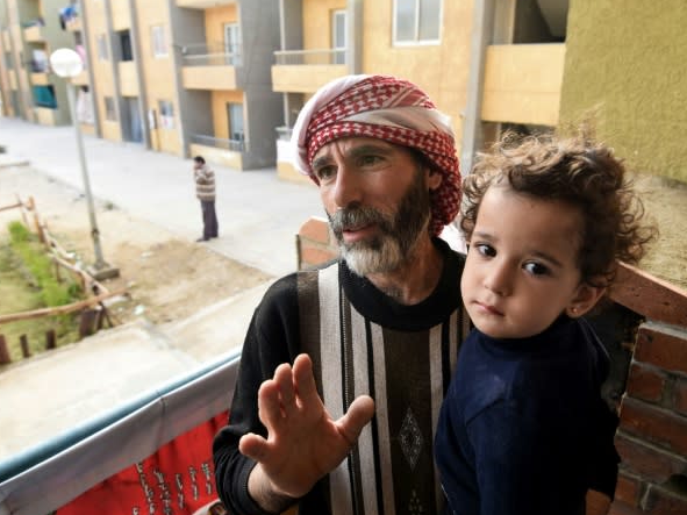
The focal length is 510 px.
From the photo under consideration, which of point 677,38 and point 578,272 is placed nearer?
point 578,272

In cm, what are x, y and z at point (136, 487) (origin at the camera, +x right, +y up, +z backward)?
(-77, -86, -197)

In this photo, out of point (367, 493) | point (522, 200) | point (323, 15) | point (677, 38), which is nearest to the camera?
point (522, 200)

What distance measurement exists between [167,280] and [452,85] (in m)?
7.57

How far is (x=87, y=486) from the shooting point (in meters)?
1.75

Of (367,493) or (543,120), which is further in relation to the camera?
(543,120)

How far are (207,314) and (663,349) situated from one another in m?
7.05

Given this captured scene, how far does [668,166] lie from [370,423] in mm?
2146

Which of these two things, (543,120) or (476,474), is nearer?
(476,474)

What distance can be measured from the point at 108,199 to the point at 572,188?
15793mm

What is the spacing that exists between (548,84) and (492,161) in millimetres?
9995

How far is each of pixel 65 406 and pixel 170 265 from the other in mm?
4459

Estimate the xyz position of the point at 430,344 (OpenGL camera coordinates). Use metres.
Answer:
(0.24, -0.24, -1.37)

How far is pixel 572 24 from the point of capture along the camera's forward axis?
8.93 ft

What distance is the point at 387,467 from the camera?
1402 mm

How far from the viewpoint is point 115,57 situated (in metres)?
25.2

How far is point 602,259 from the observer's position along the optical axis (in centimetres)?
113

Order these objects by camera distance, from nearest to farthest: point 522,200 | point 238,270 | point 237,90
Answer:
point 522,200, point 238,270, point 237,90

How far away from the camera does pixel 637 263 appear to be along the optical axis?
140cm

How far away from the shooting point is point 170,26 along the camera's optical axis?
2029cm

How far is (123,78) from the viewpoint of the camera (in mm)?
24982

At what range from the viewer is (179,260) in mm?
9940

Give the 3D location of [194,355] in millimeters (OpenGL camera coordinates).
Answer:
(-1869, -1233, -6560)
